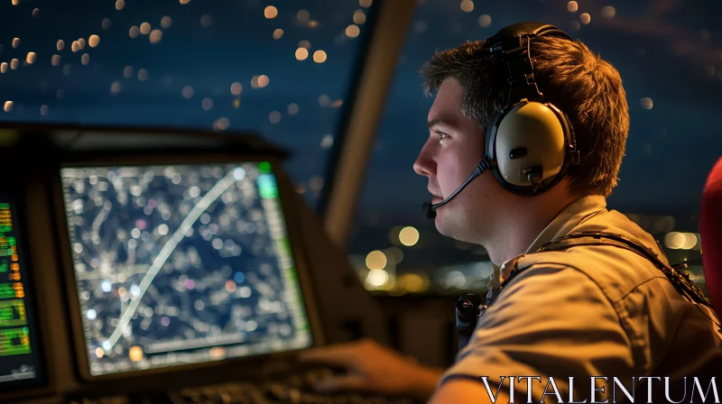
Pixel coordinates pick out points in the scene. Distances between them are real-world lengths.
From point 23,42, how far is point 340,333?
948mm

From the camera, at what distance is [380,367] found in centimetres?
140

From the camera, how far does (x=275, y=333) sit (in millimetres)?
1405

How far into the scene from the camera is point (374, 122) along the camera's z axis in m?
2.31

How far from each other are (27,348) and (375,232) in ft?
4.41

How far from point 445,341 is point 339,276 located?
2.03 feet

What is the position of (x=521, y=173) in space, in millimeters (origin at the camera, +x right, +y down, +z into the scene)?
(225, -40, 940)

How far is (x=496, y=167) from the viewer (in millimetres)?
978

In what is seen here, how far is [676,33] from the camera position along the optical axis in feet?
6.63

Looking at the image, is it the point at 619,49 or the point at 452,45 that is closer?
the point at 452,45

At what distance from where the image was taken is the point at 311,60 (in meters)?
2.21

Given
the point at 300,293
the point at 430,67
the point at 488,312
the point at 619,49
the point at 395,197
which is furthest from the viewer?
the point at 395,197

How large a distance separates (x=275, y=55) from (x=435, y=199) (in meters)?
1.15

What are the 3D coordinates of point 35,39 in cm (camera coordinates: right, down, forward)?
(-73, -36, 150)

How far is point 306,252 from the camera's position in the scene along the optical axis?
1504 millimetres

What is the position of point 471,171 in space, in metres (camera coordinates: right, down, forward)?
(0.17, -0.05, 1.03)

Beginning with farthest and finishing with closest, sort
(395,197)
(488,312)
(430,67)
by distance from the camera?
(395,197) > (430,67) > (488,312)

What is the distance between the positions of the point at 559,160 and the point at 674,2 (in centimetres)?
137

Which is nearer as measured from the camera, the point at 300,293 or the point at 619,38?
the point at 300,293

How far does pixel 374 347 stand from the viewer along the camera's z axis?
4.80 ft

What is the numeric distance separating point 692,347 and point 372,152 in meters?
1.61

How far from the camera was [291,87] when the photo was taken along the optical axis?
219 centimetres

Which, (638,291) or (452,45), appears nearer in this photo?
(638,291)
